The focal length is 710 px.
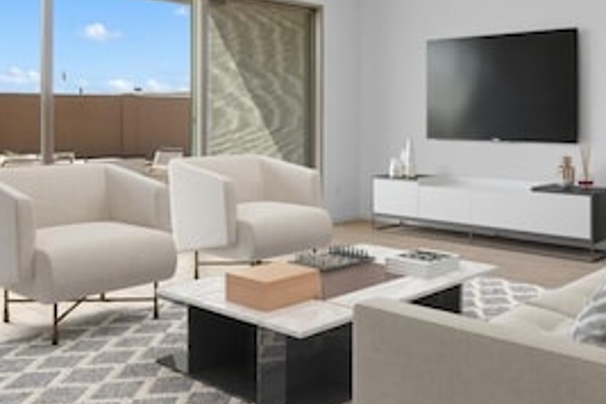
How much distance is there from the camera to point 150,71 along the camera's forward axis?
17.9 ft

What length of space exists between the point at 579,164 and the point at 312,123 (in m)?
2.43

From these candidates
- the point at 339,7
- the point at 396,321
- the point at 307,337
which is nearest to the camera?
the point at 396,321

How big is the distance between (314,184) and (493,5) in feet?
7.58

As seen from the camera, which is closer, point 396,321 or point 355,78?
point 396,321

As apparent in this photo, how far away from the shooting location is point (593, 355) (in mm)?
1280

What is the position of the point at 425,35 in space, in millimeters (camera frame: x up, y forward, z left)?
(1510, 6222, -1113)

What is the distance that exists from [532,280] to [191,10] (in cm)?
329

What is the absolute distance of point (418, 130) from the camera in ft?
21.0

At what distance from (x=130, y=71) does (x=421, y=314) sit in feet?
13.9

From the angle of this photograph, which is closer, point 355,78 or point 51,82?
point 51,82

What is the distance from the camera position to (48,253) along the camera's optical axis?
3.36 meters

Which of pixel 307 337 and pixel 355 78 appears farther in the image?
pixel 355 78

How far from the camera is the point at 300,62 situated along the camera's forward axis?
647cm

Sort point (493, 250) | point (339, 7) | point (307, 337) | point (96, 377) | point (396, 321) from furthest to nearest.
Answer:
point (339, 7)
point (493, 250)
point (96, 377)
point (307, 337)
point (396, 321)

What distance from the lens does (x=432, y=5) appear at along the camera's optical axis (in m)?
6.14

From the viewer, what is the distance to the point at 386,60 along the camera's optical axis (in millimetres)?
6609

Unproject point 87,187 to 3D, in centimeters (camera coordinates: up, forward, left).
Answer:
(10, 415, 118)

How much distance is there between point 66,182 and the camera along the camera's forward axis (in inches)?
160

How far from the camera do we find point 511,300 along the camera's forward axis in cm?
388

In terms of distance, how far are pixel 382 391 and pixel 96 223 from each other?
279 centimetres

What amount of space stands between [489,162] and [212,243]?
2703 millimetres

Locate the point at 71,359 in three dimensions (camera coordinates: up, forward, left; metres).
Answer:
(-0.64, 3.25, 0.95)
